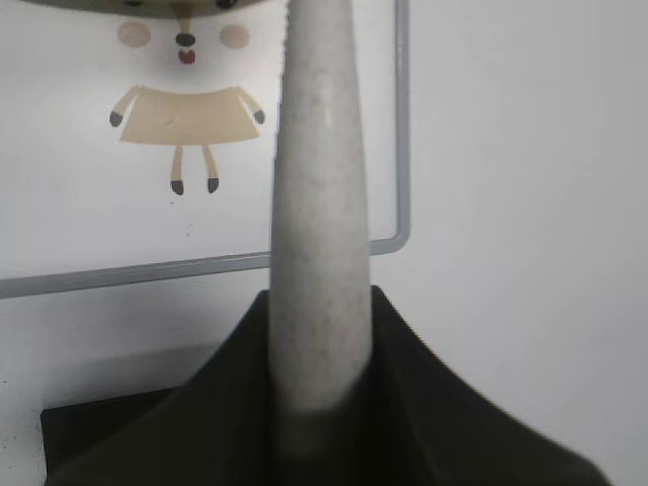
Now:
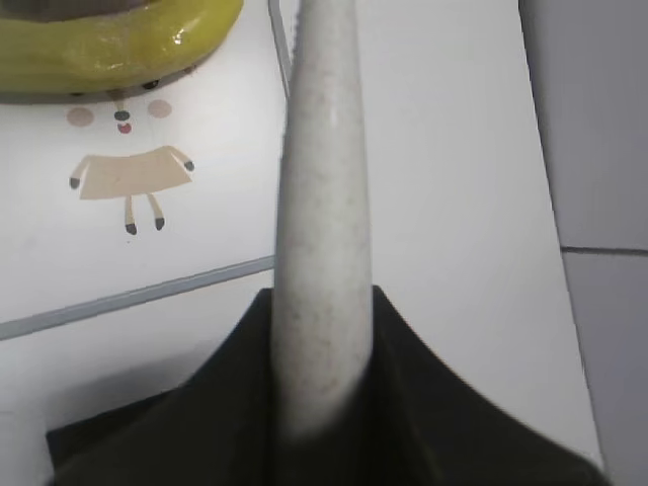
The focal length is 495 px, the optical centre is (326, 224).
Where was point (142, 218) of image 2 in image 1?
[192, 175]
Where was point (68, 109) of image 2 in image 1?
[120, 22]
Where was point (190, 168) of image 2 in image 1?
[260, 120]
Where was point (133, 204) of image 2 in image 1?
[183, 156]
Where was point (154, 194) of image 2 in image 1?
[211, 148]
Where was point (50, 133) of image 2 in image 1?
[94, 49]
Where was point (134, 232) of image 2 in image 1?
[180, 191]
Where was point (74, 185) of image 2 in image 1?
[115, 122]
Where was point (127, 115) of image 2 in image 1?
[191, 40]
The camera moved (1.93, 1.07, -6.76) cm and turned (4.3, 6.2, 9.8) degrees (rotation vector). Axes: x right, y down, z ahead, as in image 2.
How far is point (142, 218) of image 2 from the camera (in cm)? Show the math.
Match in image 1: (192, 175)
Lens distortion: small
With the camera's turn undone = (192, 175) rotated by (-4.3, -6.2, -9.8) degrees = (130, 240)
Disparity in y = 240 - 218 = 22 px
Pixels from centre = 240 - 224 = 16 px
Depth = (focal length × move down - pixels from centre × move ahead) / disparity = (495 × 1.07 - 16 × (-6.76)) / 22 = (529.65 - (-108.16)) / 22 = 637.81 / 22 = 29.0 cm
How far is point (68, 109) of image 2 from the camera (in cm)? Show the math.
Match in image 1: (120, 22)
Lens distortion: small
With the camera's turn undone = (120, 22) rotated by (-4.3, -6.2, -9.8) degrees = (30, 97)
Disparity in x = 30 - 68 = -38 px
Pixels from centre = 30 - 326 = -296 px
Depth = (focal length × move right - pixels from centre × move ahead) / disparity = (495 × 1.93 - (-296) × (-6.76)) / (-38) = (955.35 - 2000.96) / (-38) = -1045.61 / (-38) = 27.5 cm
